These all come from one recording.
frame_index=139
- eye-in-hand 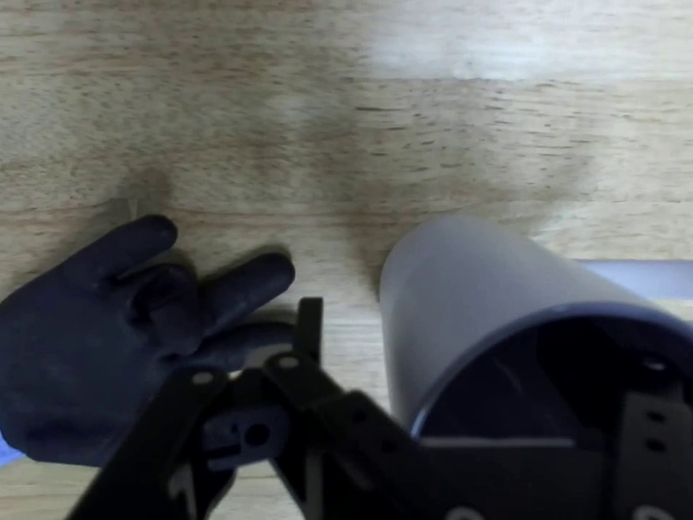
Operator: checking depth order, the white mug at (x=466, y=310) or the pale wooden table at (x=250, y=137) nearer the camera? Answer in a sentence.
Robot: It looks like the white mug is nearer.
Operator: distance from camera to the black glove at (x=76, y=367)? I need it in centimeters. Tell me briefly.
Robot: Roughly 23.7 cm.
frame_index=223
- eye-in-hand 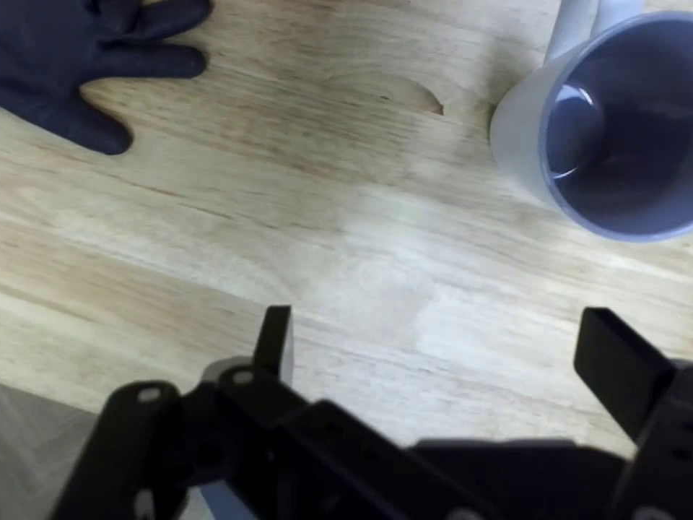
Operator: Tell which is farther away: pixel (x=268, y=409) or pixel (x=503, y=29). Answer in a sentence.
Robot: Pixel (x=503, y=29) is deeper.
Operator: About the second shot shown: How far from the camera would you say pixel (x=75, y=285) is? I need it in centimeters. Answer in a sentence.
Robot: The camera is 37.4 cm from pixel (x=75, y=285).
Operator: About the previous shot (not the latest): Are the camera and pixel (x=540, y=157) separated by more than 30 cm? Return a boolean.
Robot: false
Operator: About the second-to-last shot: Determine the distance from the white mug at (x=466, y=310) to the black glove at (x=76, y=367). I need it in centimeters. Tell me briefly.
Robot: About 18.6 cm.
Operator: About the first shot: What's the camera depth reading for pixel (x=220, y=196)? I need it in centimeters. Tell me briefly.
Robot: Roughly 23.3 cm from the viewpoint.
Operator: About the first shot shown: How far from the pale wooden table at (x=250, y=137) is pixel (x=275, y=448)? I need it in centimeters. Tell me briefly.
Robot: About 14.5 cm apart.
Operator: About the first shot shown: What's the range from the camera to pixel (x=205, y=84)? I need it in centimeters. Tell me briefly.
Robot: Close to 21.9 cm.
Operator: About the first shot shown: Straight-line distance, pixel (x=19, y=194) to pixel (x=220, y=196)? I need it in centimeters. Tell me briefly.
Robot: roughly 8.7 cm
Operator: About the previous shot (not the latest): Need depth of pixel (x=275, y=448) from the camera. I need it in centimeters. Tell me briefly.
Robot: Somewhere near 11.8 cm.
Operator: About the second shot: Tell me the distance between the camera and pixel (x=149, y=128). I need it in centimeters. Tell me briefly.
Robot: Around 34.6 cm.
